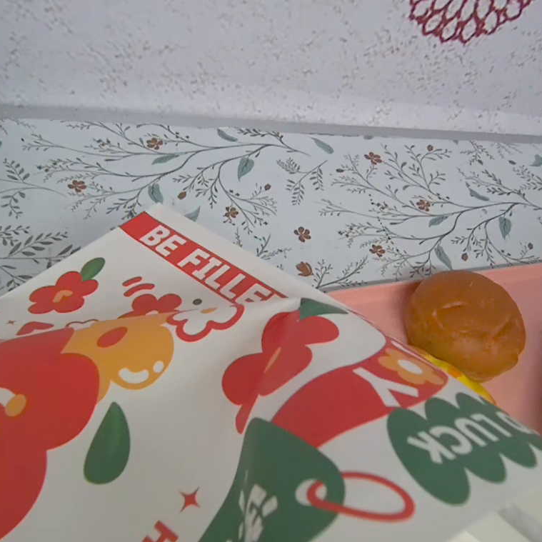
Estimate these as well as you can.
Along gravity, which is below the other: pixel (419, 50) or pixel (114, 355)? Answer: pixel (419, 50)
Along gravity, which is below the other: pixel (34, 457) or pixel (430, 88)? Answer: pixel (430, 88)
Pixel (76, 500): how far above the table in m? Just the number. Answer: 0.175
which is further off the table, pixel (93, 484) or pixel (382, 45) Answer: pixel (93, 484)
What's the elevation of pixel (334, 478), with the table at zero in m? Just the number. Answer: 0.235
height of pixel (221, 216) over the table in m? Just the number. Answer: 0.000
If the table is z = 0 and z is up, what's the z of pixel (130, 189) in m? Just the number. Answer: 0.000
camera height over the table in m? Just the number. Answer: 0.332
